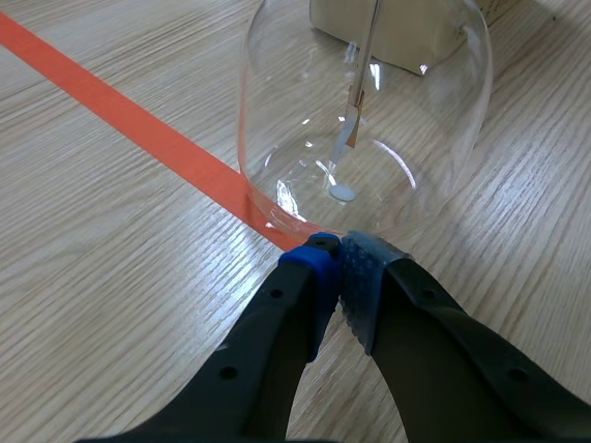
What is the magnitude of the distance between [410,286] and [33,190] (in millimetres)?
177

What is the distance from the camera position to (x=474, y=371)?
66mm

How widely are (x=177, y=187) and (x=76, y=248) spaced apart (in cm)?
5.0

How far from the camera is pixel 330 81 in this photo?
0.243 metres

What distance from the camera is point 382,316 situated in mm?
102

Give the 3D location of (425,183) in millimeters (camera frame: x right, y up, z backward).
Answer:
(65, 19, -201)

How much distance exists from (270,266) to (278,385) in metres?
0.093

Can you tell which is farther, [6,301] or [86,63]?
[86,63]

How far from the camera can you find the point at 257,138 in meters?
0.214

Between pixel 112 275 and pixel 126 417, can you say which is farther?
pixel 112 275

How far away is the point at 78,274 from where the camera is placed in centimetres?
16.3

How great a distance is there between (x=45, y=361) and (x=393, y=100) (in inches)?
8.31

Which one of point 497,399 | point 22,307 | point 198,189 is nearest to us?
point 497,399

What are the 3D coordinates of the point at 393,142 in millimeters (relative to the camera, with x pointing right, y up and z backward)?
(53, 42, -217)

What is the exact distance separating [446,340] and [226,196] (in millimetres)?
135

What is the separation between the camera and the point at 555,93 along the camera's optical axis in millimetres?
254

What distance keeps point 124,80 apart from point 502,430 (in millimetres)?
251

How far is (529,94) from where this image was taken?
251 mm

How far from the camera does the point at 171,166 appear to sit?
0.200 m

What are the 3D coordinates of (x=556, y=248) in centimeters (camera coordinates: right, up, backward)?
(11.9, -1.3, -18.0)

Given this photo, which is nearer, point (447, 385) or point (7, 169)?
point (447, 385)

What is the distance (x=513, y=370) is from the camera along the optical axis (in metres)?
0.065

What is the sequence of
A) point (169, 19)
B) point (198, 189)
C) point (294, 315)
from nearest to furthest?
1. point (294, 315)
2. point (198, 189)
3. point (169, 19)
